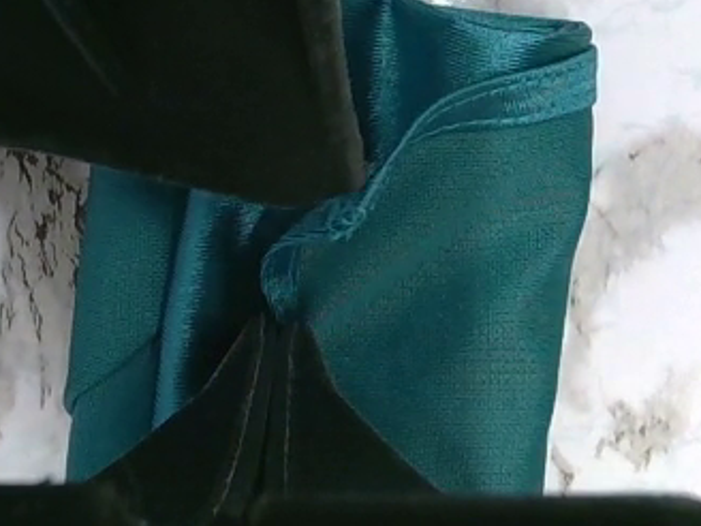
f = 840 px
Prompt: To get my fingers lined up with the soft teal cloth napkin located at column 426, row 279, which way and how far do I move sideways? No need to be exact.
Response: right 3 centimetres

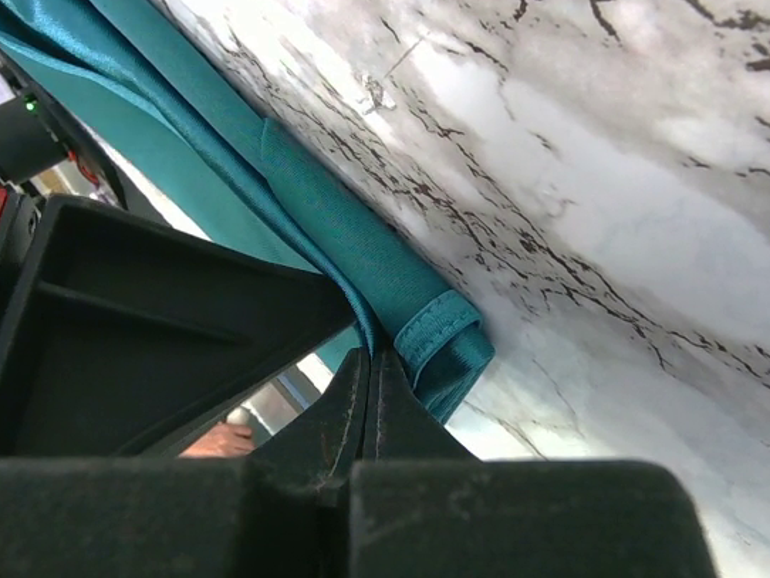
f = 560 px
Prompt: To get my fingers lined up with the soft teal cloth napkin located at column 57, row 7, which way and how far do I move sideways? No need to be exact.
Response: left 10 centimetres

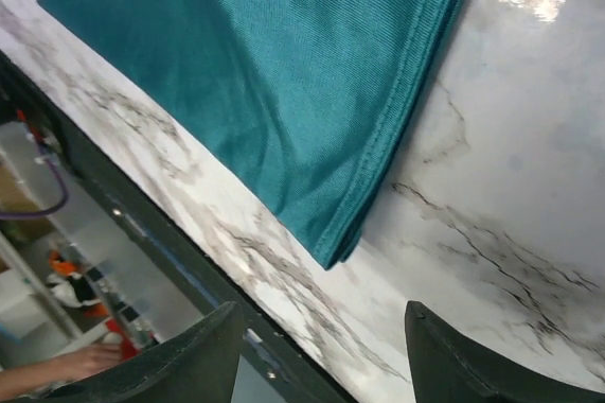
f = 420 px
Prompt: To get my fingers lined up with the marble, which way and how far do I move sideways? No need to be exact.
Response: right 6 centimetres

